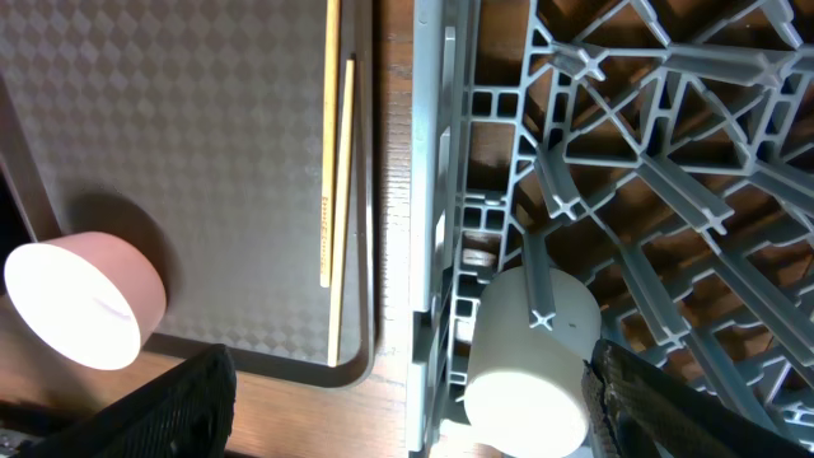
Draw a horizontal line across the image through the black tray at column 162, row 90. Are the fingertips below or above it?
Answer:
below
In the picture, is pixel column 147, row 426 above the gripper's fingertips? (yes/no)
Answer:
no
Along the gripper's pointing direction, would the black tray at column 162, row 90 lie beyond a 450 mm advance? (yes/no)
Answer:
no
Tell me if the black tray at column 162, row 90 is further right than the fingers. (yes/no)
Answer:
no
